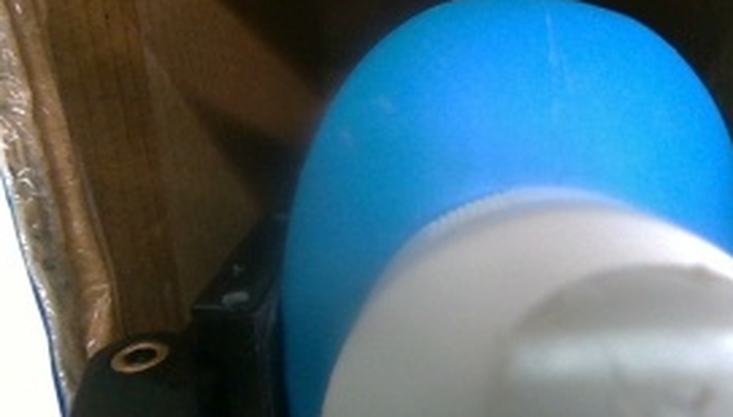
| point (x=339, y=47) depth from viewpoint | 0.23 m. |
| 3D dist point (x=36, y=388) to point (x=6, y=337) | 0.03 m. |
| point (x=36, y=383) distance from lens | 0.29 m. |
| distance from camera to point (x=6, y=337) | 0.29 m. |
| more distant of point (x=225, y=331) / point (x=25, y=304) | Point (x=25, y=304). |
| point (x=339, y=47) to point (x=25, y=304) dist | 0.19 m. |
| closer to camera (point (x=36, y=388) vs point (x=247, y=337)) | Point (x=247, y=337). |
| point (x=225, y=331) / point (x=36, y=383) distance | 0.26 m. |
